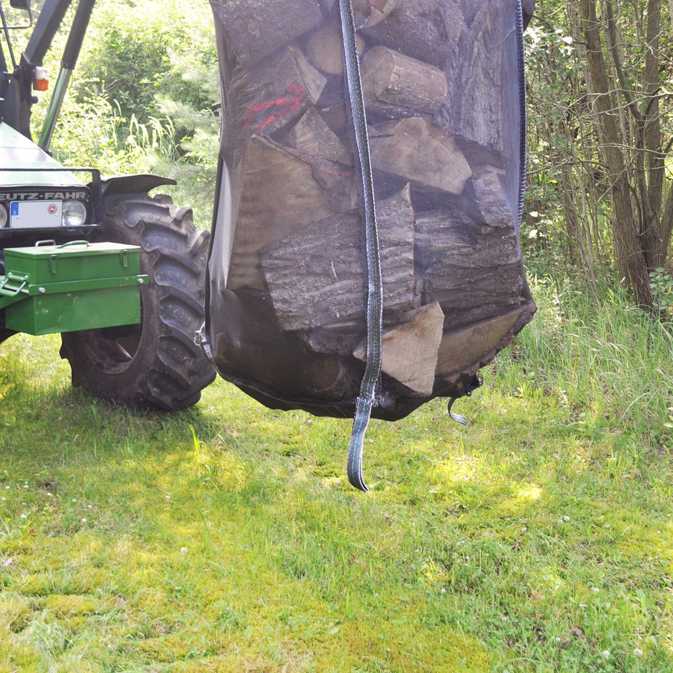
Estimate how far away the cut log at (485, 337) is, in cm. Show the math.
Endpoints: (435, 374), (524, 308)
Physical size ~ 21.1 cm
Size in the image = sqrt((524 - 435)**2 + (374 - 308)**2) = 111 px
Focal length ~ 860 px
Distance from the camera = focal length * physical size / size in the image = 860 * 21.1 / 111 = 163.5 cm
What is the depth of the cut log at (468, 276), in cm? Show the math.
Endpoints: (448, 210), (448, 329)
Physical size ~ 21.8 cm
Size in the image = 329 - 210 = 119 px
Distance from the camera = focal length * physical size / size in the image = 860 * 21.8 / 119 = 157.5 cm
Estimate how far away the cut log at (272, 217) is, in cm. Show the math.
Endpoints: (272, 141), (254, 288)
Physical size ~ 24.9 cm
Size in the image = sqrt((272 - 254)**2 + (288 - 141)**2) = 148 px
Distance from the camera = focal length * physical size / size in the image = 860 * 24.9 / 148 = 144.7 cm
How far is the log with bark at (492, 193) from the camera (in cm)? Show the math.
Endpoints: (482, 167), (503, 227)
Physical size ~ 11.9 cm
Size in the image = sqrt((503 - 482)**2 + (227 - 167)**2) = 64 px
Distance from the camera = focal length * physical size / size in the image = 860 * 11.9 / 64 = 159.9 cm
